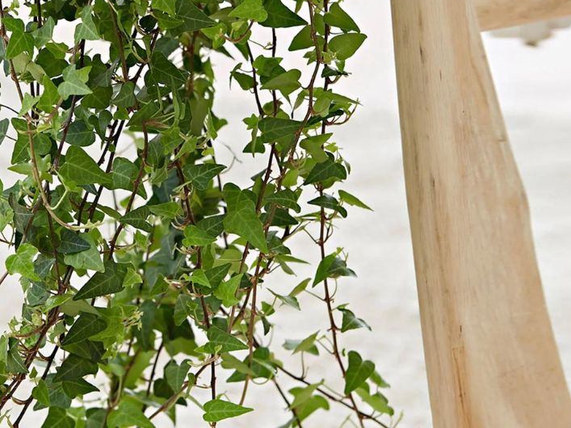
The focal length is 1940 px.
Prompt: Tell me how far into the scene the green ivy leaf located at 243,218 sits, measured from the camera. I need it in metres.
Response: 1.28 m

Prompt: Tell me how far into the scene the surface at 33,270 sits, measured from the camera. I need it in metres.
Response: 1.26 m

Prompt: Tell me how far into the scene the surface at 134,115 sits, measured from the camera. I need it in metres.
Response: 1.26 m

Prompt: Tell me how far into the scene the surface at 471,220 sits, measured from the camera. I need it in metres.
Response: 1.31 m

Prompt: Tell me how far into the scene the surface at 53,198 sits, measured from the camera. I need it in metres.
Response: 1.29 m

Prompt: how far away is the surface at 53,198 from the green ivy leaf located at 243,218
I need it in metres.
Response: 0.13 m

